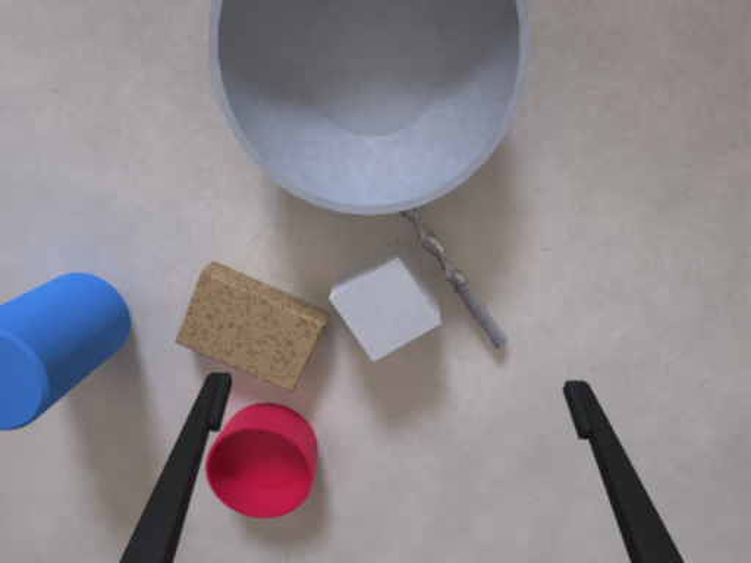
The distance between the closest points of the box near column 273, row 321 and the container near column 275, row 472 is 1.5 centimetres.
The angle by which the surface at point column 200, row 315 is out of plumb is 90 deg.
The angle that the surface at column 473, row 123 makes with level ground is 64 deg.
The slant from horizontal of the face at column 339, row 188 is 73 deg.
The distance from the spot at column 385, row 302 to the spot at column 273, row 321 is 4.8 centimetres.
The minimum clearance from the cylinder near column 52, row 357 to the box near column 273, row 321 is 2.4 centimetres.
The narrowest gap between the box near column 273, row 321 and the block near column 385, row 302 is 1.2 centimetres.
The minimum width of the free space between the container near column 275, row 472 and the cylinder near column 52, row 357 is 5.5 centimetres.
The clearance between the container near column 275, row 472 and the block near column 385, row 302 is 5.2 centimetres.
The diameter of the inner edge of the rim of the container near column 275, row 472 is 4.3 centimetres.
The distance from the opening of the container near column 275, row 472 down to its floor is 1.6 centimetres.
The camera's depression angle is 72 deg.
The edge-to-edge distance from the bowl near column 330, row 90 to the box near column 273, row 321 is 5.1 centimetres.
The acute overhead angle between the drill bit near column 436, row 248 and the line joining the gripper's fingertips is 53 deg.
